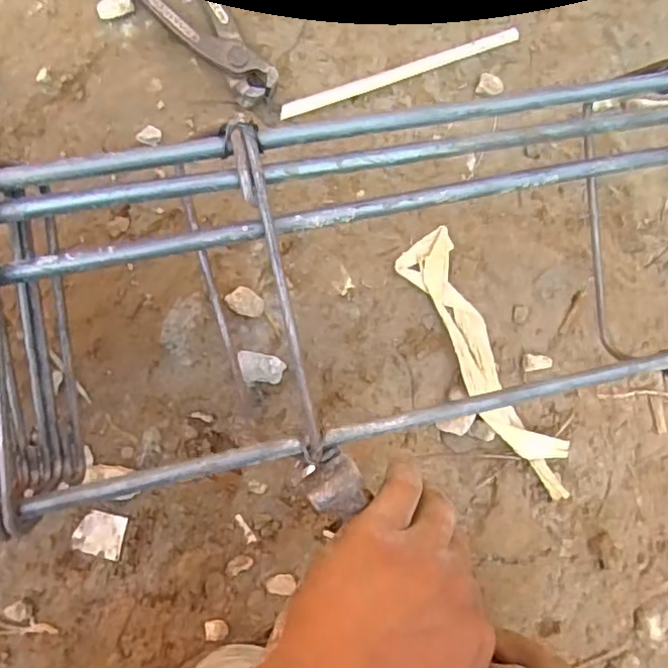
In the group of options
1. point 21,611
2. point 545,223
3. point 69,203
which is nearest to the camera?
point 69,203

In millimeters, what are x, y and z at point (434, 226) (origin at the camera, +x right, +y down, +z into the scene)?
(69, -73, 411)

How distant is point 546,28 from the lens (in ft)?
1.411

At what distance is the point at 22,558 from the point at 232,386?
16.3cm

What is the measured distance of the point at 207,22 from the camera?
1.242ft

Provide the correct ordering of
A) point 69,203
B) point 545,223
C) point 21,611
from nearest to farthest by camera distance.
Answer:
1. point 69,203
2. point 21,611
3. point 545,223

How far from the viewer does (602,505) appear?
0.432 m

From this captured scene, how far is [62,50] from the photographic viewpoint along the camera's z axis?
14.50 inches

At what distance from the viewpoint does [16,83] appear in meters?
0.364

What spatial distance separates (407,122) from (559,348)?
245 millimetres

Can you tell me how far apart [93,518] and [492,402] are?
0.257 meters

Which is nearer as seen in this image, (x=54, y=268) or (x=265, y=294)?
(x=54, y=268)

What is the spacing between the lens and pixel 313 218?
0.244 meters

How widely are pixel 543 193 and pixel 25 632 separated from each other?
17.46 inches

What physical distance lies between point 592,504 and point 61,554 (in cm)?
36.0

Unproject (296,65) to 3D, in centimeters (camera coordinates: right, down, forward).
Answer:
(-2.5, -17.8, 39.8)

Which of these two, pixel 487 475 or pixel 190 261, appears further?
pixel 487 475

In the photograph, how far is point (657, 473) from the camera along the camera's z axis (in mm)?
437

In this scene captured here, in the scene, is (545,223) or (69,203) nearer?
(69,203)

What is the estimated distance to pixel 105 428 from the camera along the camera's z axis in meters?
0.378

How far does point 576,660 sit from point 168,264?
39.9cm

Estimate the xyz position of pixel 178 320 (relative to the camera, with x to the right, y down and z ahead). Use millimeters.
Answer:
(-98, -9, 376)

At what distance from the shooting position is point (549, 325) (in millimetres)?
423
